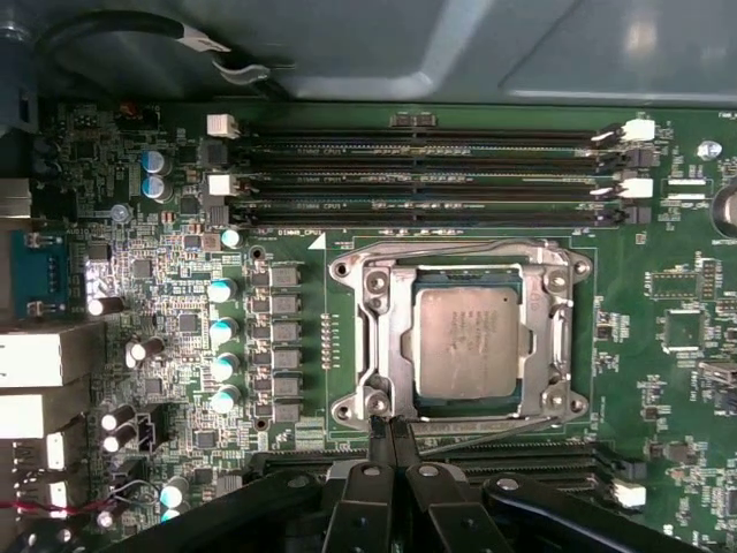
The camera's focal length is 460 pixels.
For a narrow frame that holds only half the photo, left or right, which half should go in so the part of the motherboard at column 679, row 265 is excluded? left
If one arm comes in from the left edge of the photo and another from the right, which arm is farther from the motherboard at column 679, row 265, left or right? left
